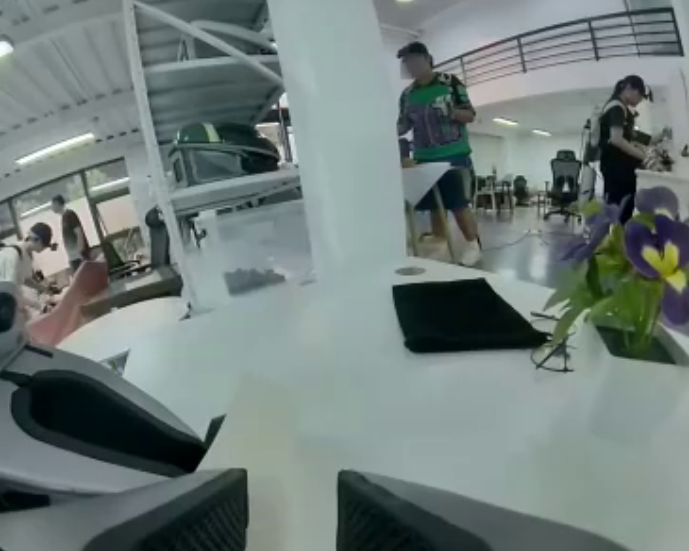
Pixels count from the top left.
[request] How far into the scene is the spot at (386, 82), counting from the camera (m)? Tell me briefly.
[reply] Looks like 0.823 m.
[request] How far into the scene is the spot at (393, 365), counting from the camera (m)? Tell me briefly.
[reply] Looks like 0.265 m.
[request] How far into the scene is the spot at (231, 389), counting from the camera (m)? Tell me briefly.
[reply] Looks like 0.241 m.
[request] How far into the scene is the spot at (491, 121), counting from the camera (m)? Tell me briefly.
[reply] Looks like 5.015 m.
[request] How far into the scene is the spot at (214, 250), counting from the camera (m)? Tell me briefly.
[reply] Looks like 1.030 m.
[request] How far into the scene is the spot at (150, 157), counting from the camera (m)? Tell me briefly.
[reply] Looks like 0.740 m.
